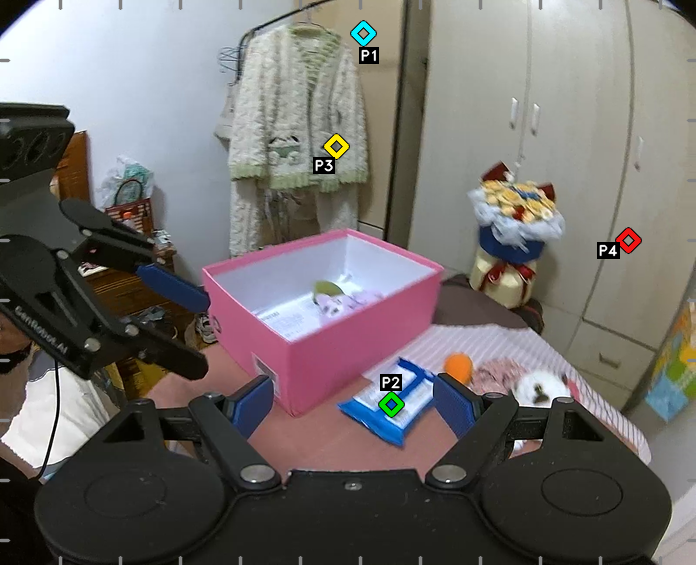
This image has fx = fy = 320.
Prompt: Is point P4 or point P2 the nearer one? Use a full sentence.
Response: Checking point P4 against point P2, the one with less depth is point P2.

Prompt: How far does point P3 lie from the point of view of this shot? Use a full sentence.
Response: From the lens, point P3 is about 1143 mm away.

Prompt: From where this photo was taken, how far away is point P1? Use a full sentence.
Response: Point P1 is at a depth of 1006 mm.

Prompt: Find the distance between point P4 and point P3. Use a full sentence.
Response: distance from point P4 to point P3 is roughly 1090 mm

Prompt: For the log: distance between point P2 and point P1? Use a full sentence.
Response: Measured point to point, point P2 and point P1 are 1428 mm apart.

